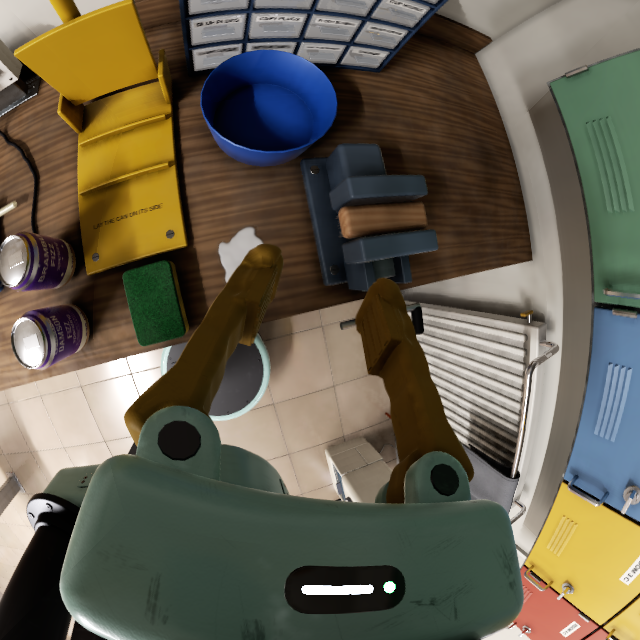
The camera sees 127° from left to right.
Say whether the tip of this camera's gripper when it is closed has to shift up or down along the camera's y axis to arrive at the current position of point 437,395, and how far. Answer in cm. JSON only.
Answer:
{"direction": "down", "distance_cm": 4.0}

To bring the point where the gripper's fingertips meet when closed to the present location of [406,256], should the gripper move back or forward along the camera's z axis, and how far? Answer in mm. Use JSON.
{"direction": "forward", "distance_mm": 201}

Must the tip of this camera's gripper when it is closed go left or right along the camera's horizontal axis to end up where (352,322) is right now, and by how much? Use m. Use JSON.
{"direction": "right", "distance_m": 0.040}

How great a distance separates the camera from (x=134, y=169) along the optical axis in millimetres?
288

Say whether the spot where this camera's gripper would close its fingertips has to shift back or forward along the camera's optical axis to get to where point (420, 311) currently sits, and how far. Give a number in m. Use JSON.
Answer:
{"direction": "forward", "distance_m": 0.250}

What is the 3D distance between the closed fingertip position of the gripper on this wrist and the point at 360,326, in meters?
0.03

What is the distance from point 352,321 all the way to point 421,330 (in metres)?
0.11

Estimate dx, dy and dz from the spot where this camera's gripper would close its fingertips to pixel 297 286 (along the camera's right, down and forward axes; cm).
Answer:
(-3.1, -3.0, 24.9)

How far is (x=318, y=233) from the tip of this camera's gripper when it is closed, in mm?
252

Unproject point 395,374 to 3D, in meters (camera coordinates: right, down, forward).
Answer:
(0.028, 0.020, 0.103)

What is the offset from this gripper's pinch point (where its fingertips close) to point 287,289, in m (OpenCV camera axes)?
(-0.044, -0.026, 0.246)

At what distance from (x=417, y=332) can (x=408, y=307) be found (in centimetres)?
3.9

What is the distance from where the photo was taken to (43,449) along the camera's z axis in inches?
37.24

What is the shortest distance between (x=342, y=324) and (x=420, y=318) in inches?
4.56

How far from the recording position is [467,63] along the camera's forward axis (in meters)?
0.42

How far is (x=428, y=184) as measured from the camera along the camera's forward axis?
16.65 inches

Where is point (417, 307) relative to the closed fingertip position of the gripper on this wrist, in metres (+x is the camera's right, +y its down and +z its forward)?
(0.134, -0.003, 0.250)

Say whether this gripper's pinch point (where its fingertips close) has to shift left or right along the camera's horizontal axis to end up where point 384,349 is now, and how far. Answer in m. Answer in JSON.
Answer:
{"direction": "right", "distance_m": 0.024}

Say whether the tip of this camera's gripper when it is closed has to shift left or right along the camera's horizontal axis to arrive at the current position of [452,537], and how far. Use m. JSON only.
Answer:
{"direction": "right", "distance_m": 0.024}

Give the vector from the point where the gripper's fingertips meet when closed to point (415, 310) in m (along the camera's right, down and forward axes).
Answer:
(0.131, 0.001, 0.249)
